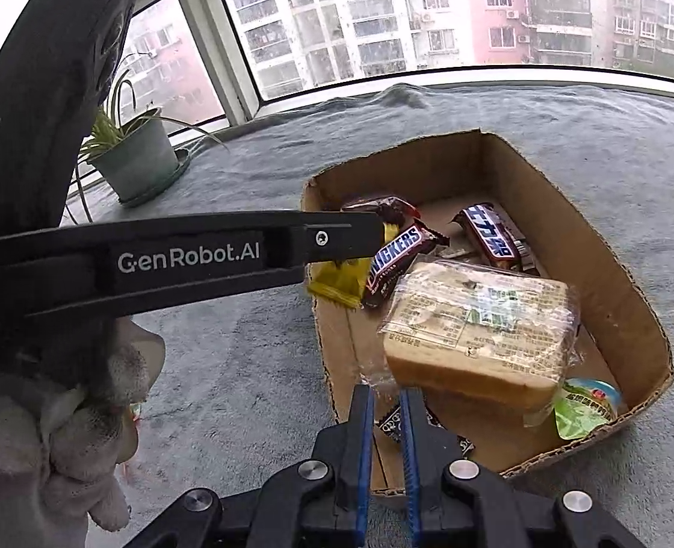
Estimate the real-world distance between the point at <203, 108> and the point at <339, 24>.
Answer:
around 0.311 m
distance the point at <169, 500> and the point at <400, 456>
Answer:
around 0.171 m
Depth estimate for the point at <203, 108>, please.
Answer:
around 0.656 m
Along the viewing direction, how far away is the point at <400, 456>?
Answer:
around 0.194 m
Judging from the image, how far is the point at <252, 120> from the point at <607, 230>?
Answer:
around 0.567 m
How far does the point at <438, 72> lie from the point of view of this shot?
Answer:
around 0.544 m
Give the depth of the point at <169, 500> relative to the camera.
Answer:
around 0.211 m
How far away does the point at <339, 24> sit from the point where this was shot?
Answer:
around 0.515 m
